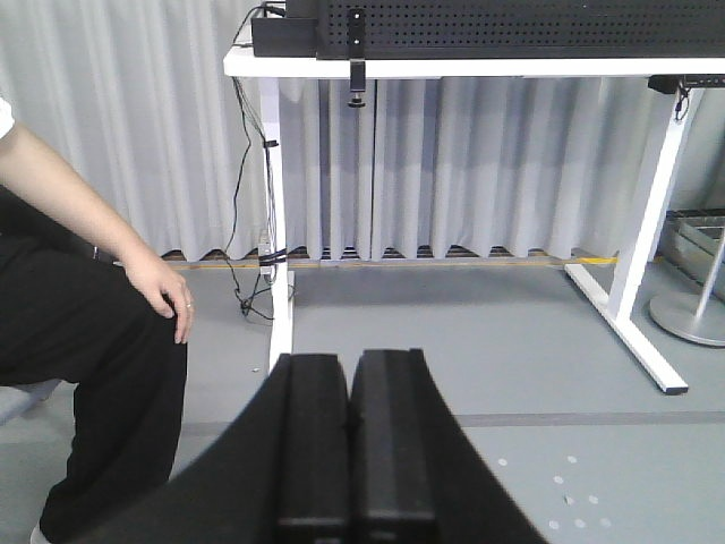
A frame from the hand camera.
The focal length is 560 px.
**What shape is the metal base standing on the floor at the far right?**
Round, like a disc

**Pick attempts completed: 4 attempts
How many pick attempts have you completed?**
4 attempts

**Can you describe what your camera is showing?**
I see a white-framed desk in front of pale curtains on a grey floor, with a person in black trousers sitting at the left and dark gripper fingers in the foreground.

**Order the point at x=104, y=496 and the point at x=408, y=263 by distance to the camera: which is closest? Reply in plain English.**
When the point at x=104, y=496 and the point at x=408, y=263 are compared by distance to the camera, the closer is the point at x=104, y=496.

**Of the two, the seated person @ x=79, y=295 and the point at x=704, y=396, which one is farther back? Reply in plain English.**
As for the seated person @ x=79, y=295 and the point at x=704, y=396, the farther away is the point at x=704, y=396.

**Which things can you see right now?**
A white desk, pale curtains, hanging cables, a person's arm and legs, a round metal base and dark gripper fingers.

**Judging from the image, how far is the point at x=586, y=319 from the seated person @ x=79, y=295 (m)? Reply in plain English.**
Taking depth into account, the point at x=586, y=319 and the seated person @ x=79, y=295 are 1.50 m apart.

